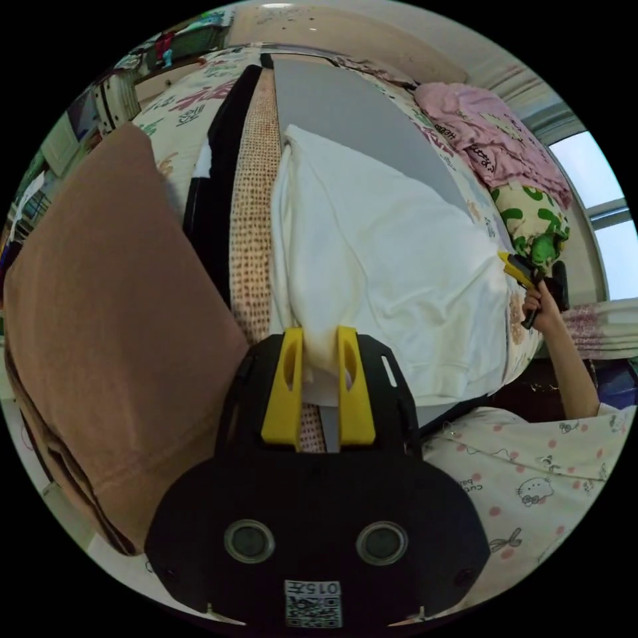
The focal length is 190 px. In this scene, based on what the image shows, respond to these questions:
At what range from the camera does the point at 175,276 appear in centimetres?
10.3

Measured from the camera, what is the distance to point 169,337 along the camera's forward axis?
0.304 feet

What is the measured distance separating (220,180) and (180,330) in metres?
0.267

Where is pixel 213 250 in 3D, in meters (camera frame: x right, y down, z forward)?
(-0.140, -0.099, 0.211)

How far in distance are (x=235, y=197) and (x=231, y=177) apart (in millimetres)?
49

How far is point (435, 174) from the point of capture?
38.4cm

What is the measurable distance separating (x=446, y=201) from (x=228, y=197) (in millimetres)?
524

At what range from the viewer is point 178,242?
0.110 meters

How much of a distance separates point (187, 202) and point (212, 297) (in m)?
0.214

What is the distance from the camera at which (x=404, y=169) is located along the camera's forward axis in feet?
1.086

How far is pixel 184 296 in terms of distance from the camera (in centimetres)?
10.8

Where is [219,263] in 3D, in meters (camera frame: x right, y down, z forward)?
(-0.128, -0.079, 0.209)

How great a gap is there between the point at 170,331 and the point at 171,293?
0.085 feet

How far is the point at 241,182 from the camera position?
0.220m

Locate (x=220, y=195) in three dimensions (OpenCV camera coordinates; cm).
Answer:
(-14.9, -19.5, 21.6)

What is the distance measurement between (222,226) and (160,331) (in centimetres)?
19.6

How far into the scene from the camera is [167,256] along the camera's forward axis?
0.329 ft

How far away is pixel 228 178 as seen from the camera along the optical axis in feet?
0.717
